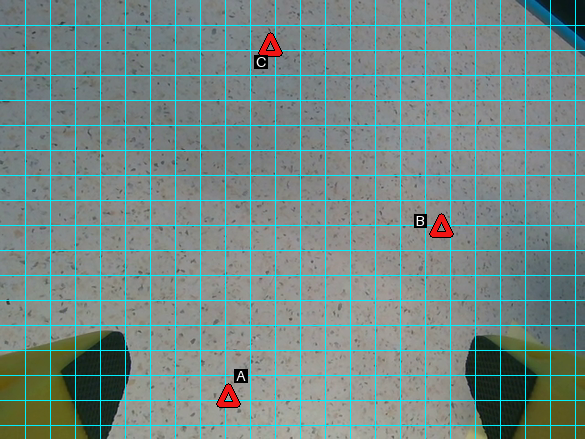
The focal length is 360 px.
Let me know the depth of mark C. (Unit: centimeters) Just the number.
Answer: 28.7
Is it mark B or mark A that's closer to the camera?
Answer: mark A
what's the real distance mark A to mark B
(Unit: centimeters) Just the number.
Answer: 22.8
